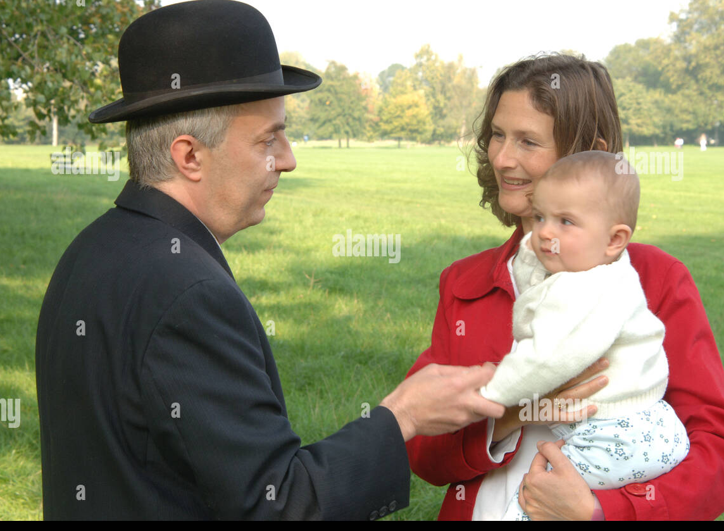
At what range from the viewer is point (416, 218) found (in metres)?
18.5

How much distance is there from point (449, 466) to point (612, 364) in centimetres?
64

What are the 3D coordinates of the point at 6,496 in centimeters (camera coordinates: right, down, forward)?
(-230, 149, 488)

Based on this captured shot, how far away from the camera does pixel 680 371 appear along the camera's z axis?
7.24ft

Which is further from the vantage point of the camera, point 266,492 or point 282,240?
point 282,240

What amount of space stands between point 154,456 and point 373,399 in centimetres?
450

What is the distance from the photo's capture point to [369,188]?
29.0 metres

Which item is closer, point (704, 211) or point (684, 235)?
point (684, 235)

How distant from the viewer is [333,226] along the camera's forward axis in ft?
53.4

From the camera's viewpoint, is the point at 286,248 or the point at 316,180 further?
the point at 316,180

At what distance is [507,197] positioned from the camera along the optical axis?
8.65 feet

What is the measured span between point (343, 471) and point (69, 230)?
13.8 meters

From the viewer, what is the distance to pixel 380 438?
1941 mm

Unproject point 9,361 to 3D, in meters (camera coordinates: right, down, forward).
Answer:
(-3.34, 0.91, 7.16)

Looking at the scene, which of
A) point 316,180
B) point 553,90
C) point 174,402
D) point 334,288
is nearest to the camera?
point 174,402

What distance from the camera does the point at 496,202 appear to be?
303cm

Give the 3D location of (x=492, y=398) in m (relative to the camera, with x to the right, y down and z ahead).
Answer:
(0.37, 0.38, 2.14)

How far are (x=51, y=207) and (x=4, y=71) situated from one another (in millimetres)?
11121

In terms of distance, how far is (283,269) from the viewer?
440 inches

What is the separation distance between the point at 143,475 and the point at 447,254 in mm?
11154

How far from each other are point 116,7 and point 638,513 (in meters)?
9.28

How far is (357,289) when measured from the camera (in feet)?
32.7

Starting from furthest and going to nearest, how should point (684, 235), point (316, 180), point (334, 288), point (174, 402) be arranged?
point (316, 180) > point (684, 235) > point (334, 288) > point (174, 402)
